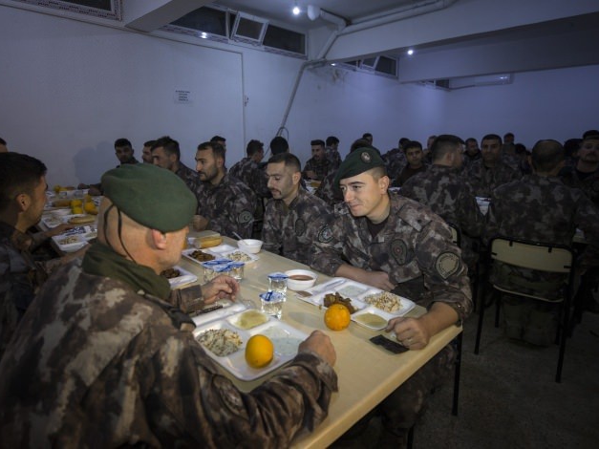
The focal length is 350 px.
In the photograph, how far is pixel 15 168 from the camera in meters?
1.82

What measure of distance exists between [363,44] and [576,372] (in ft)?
25.1

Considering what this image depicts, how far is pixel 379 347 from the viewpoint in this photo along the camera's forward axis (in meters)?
1.48

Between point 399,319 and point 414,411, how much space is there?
725 millimetres

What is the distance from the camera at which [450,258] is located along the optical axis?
1.97m

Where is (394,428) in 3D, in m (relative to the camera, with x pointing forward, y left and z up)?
(1.94, -0.52, -1.12)

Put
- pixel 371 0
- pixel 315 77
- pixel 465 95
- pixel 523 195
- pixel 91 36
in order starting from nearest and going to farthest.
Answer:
pixel 523 195 < pixel 91 36 < pixel 371 0 < pixel 315 77 < pixel 465 95

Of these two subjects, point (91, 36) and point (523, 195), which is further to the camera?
point (91, 36)

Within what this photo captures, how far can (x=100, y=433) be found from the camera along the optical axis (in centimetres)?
81

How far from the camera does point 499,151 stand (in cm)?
619

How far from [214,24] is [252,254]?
679cm

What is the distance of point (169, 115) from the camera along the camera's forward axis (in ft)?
23.7

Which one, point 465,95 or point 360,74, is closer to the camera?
point 360,74

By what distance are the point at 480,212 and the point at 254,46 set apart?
6.64m

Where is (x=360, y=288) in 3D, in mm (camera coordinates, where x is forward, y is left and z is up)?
(2027, -348, -364)

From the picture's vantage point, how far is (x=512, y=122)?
559 inches

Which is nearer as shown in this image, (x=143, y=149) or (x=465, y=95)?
(x=143, y=149)

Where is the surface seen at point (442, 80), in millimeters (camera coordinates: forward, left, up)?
(15336, -6136, 6172)

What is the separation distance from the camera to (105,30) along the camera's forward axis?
6.14 metres

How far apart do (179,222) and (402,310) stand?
1226 mm

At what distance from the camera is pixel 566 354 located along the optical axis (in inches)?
129

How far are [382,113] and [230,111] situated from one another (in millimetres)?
6391

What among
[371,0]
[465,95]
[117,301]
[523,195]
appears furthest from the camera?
[465,95]
